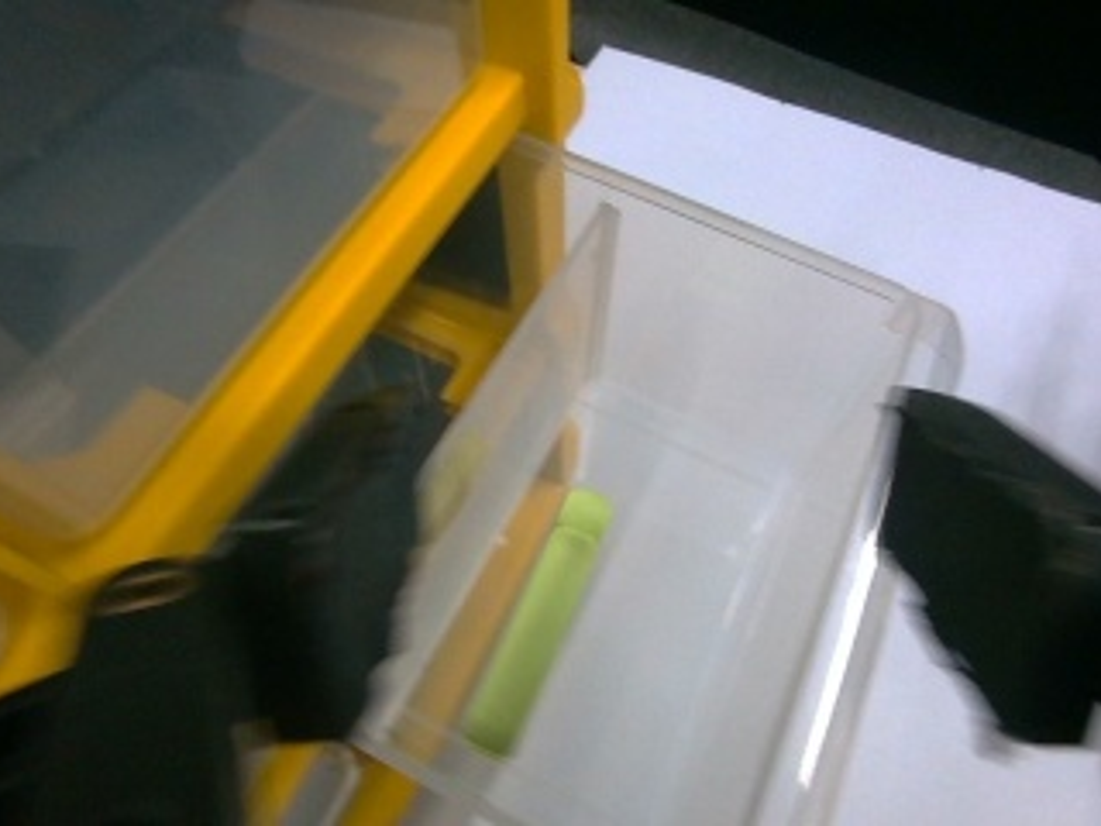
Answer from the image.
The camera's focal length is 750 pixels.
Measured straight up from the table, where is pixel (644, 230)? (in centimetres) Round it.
19
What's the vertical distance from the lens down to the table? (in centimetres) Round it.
31
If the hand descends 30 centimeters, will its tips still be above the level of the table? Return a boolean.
false
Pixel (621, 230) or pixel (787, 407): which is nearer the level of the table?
pixel (787, 407)
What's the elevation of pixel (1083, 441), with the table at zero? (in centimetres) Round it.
0
